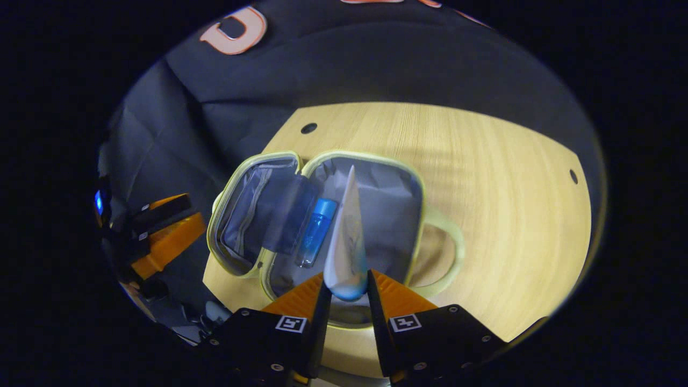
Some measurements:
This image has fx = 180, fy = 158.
Prompt: how far is the spot at [478, 282] from the spot at [261, 105] in real life
Measure in cm. Roughly is fine.
Response: 76 centimeters

Prompt: Let me know the depth of the spot at [423, 80]. Measure in cm. Roughly is fine.
Response: 29 centimeters

Prompt: Let me know the depth of the spot at [478, 282]. Measure in cm. Roughly is fine.
Response: 19 centimeters

Prompt: In this picture, how far from the camera is the spot at [362, 183], in cm? Roughly is fine.
Response: 34 centimeters

